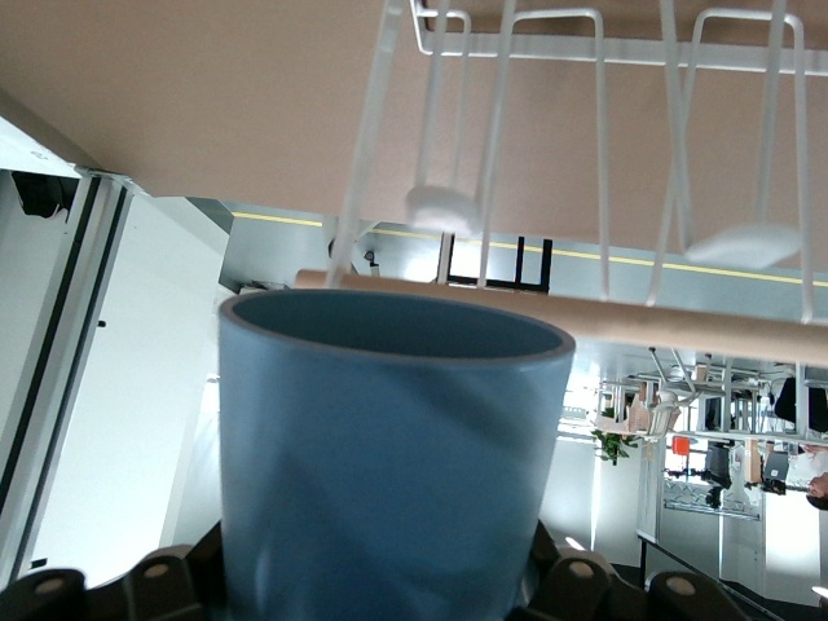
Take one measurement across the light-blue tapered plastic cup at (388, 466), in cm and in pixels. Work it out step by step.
Real span: about 6.4 cm
Edges: (220, 447), (545, 484)
Span in pixels = sqrt((545 - 220)^2 + (484 - 447)^2) = 327 px
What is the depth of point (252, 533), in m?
0.09
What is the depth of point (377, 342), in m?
0.14
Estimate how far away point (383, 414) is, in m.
0.08
